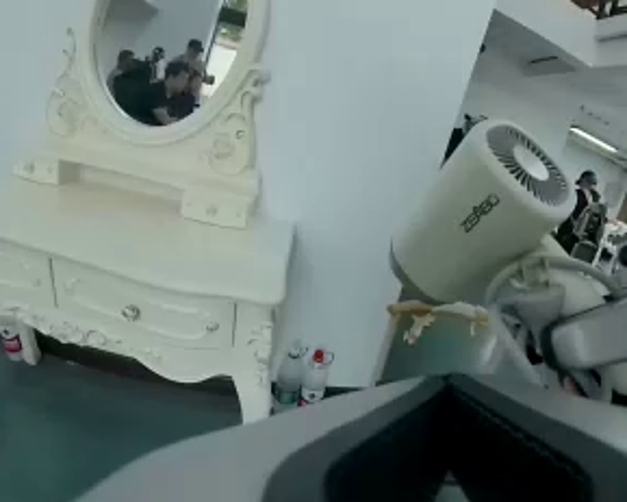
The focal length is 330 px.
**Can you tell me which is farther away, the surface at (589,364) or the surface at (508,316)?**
The surface at (508,316).

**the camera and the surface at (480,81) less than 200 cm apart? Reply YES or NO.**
NO.

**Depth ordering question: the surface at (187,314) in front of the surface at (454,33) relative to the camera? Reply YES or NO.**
YES.

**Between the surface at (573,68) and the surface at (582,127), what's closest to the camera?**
The surface at (573,68).

